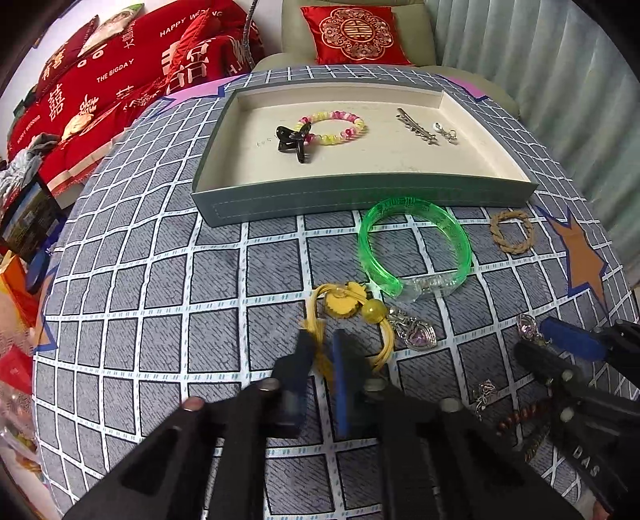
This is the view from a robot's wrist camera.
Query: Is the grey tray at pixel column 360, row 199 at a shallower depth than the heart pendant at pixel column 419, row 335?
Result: no
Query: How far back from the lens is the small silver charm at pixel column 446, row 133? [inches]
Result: approx. 9.0 in
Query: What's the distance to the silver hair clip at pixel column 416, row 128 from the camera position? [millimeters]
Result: approx. 226 mm
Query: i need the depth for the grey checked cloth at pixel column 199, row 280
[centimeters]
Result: approx. 14.5 cm
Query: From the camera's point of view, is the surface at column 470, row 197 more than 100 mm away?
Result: yes
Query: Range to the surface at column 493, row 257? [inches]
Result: approx. 6.0 in
